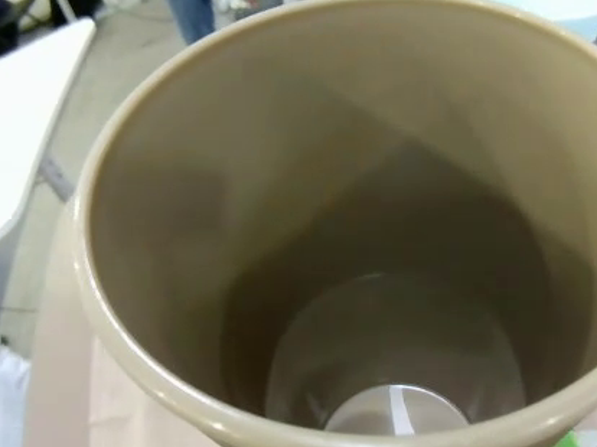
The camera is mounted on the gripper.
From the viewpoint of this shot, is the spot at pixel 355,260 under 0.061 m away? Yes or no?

No.

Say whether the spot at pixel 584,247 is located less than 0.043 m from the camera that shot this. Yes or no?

No.

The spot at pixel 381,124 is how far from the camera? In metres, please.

Roughly 0.123 m from the viewpoint.

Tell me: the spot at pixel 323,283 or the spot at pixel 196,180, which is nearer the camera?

Pretty sure it's the spot at pixel 196,180.

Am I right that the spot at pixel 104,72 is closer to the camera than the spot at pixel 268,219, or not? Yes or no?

No.

